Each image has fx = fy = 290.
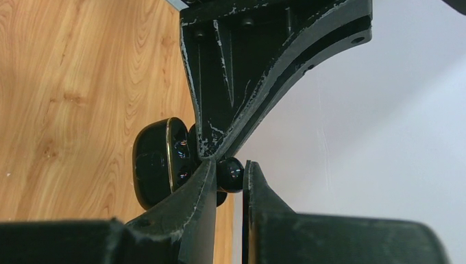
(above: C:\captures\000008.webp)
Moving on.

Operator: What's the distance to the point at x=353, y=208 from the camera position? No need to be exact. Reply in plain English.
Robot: The point at x=353, y=208 sits about 556mm away.
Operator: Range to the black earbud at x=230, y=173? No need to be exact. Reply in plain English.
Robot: Estimated at 143mm.
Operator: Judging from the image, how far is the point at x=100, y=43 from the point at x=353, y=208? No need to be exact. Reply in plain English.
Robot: Around 550mm, point to point.
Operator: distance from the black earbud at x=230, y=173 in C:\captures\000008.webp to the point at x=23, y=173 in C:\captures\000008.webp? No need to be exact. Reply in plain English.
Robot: Around 353mm.
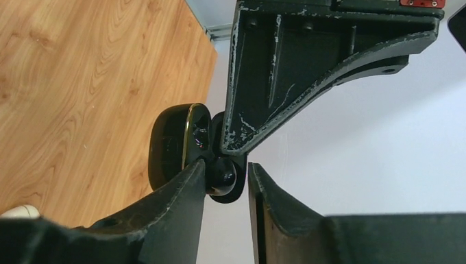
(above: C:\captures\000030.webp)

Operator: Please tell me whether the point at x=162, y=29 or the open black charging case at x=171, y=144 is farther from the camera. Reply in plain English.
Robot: That's the point at x=162, y=29.
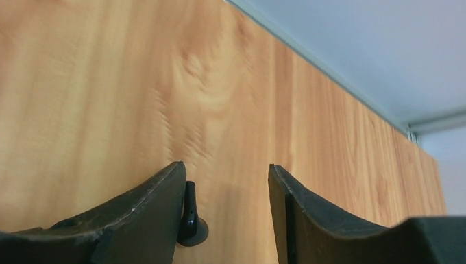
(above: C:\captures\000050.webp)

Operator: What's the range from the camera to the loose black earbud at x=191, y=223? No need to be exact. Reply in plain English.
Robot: The depth is 144mm.
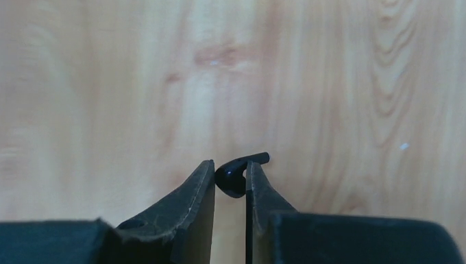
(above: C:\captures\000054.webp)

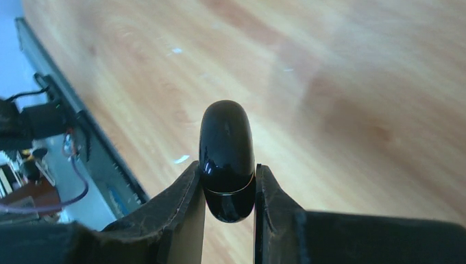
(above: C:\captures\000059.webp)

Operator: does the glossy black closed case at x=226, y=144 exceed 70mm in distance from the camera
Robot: yes
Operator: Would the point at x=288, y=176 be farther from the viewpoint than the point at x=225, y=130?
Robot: yes
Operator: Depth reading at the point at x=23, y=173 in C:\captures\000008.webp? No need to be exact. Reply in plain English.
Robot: Roughly 374mm.
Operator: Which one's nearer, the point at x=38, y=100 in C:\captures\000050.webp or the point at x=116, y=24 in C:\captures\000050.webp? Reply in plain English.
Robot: The point at x=38, y=100 in C:\captures\000050.webp, I think.
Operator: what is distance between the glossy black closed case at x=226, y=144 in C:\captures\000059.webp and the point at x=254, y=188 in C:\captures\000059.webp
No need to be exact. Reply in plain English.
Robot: Roughly 21mm.
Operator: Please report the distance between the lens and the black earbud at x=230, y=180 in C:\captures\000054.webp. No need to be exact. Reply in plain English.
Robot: 138mm or so.
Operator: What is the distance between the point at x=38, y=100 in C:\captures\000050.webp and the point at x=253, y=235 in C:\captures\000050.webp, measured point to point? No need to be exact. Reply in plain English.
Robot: 134mm
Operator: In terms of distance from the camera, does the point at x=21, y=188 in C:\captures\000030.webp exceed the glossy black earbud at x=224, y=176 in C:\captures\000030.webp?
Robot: yes
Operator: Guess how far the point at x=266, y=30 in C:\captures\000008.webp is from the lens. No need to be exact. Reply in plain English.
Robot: The depth is 155mm.
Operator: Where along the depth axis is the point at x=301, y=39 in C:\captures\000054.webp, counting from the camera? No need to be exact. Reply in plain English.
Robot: I'd say 173mm.
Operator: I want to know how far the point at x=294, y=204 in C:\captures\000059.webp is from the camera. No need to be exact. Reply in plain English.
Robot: It's about 90mm away.
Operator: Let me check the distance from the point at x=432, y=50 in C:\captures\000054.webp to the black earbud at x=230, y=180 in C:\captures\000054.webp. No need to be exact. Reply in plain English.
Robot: My estimate is 138mm.
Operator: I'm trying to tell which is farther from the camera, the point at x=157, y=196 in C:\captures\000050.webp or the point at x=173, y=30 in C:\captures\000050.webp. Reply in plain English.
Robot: The point at x=173, y=30 in C:\captures\000050.webp is farther.
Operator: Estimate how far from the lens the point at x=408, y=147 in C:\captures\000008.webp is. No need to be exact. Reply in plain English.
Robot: 539mm.
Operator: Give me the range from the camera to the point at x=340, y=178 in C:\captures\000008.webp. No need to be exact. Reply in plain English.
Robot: About 591mm.
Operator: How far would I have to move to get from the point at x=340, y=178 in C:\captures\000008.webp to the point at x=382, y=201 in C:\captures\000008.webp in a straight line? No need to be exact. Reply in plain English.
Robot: roughly 88mm
